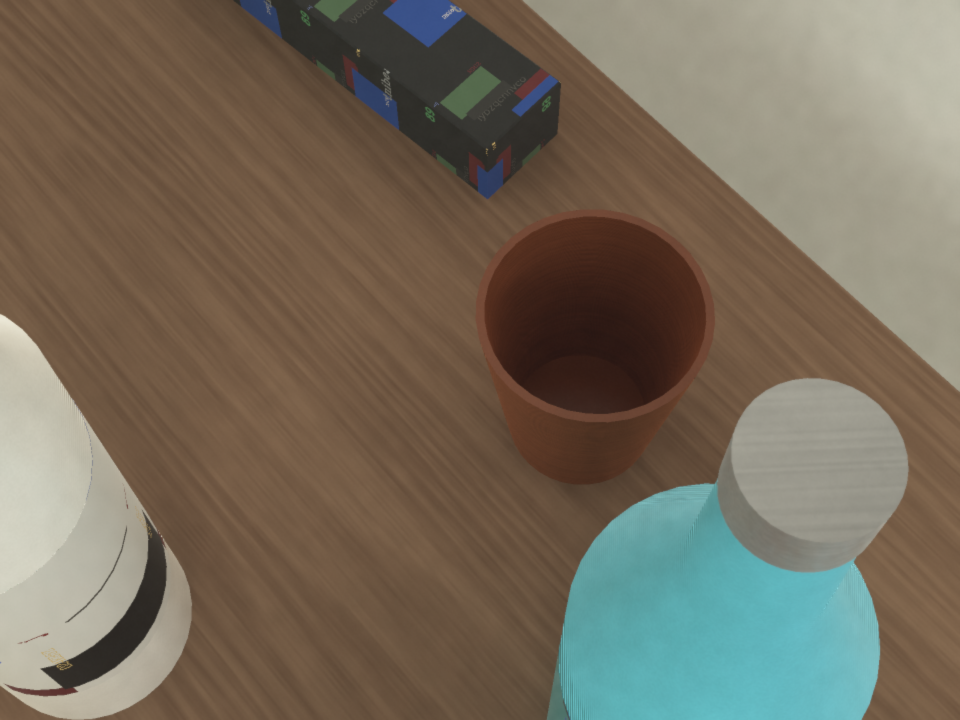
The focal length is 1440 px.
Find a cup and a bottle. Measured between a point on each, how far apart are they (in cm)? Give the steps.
Cup: at (592, 338), depth ≈ 57.2 cm
Bottle: at (742, 576), depth ≈ 26.9 cm
Difference in the image plane ≈ 4.9 cm
Depth difference = 57.2 - 26.9 = 30.3 cm
Total distance = √(difference in the image plane² + depth difference²) = √(4.9² + 30.3²) = 30.7 cm
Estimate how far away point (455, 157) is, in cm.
61.1
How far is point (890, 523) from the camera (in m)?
0.56
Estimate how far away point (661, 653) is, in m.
0.31
